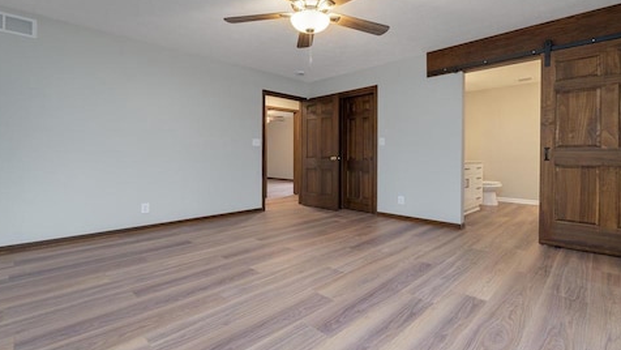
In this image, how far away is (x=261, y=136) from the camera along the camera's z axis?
4963 millimetres

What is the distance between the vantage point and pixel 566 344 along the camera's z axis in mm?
1548

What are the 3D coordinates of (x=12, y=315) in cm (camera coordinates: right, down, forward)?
(-174, 81, 186)

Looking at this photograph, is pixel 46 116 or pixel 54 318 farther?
pixel 46 116

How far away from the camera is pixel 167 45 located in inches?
148

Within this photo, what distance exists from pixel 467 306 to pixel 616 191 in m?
2.14

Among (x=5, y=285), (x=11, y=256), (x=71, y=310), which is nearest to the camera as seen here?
(x=71, y=310)

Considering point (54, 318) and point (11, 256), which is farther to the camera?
point (11, 256)

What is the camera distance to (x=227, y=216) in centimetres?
461

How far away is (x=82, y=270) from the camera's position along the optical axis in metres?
2.53

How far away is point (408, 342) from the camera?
5.19ft

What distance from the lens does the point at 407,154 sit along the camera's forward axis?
14.2ft

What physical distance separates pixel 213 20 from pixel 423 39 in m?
2.40

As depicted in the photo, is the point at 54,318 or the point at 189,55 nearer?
the point at 54,318

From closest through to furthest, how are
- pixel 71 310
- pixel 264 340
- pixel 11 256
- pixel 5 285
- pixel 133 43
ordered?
pixel 264 340 → pixel 71 310 → pixel 5 285 → pixel 11 256 → pixel 133 43

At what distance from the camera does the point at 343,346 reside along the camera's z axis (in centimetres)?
155

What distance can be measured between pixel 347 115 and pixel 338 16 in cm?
297

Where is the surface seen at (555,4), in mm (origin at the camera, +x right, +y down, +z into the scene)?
(2218, -1549, 2610)

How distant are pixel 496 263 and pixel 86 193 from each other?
13.7ft

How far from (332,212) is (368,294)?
2.98 m

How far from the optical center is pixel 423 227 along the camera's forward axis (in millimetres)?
3951

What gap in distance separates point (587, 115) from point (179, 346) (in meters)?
3.84

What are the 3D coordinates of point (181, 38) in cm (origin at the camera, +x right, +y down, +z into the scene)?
(-152, -163, 352)
